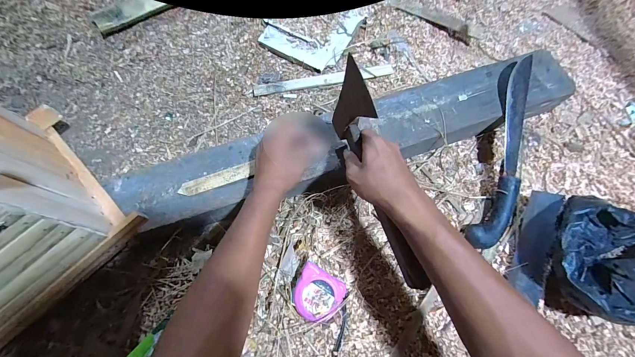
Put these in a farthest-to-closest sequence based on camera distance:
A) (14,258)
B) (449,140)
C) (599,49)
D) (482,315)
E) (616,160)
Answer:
(599,49), (616,160), (449,140), (14,258), (482,315)

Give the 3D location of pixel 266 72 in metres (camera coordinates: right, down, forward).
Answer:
(-0.111, -0.235, 0.598)

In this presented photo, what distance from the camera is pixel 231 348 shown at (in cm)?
23.7

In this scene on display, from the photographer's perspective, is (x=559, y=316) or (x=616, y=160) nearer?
(x=559, y=316)

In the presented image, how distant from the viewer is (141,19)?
60.7 centimetres

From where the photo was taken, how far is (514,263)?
46.4 cm

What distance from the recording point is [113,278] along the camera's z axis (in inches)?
16.64

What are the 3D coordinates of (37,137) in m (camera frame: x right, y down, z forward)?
(-0.419, -0.061, 0.406)

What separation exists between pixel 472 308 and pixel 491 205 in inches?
11.99

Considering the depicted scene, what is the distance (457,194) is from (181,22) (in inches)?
27.56

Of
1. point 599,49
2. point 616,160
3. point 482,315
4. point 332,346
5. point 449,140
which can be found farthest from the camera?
point 599,49

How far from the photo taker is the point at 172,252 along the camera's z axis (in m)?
0.452

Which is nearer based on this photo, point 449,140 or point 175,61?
point 449,140

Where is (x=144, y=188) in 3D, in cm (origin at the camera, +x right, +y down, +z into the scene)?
(-27.8, 1.5, 43.8)

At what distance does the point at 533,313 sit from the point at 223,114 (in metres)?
0.569

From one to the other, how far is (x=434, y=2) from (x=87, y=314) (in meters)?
0.950

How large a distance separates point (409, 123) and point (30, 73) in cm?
75.5

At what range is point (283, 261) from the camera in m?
0.458

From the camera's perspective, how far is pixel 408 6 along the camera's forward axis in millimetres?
633

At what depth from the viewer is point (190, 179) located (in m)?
0.442

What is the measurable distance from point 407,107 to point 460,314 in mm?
351

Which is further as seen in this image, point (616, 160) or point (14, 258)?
point (616, 160)

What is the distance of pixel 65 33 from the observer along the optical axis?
59.2 centimetres
